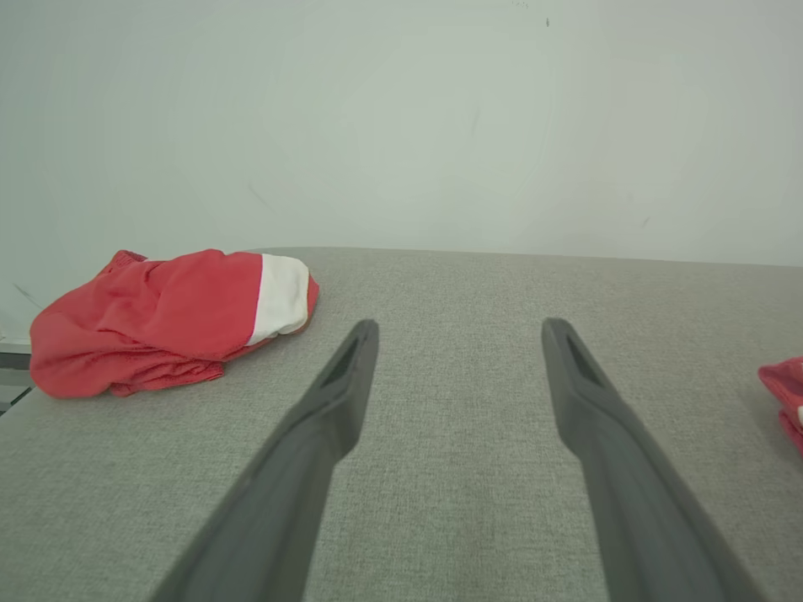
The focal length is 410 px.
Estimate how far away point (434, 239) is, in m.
0.626
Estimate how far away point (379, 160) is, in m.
0.573
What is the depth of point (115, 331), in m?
0.252
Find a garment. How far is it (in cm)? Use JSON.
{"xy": [141, 331], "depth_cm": 25.4}
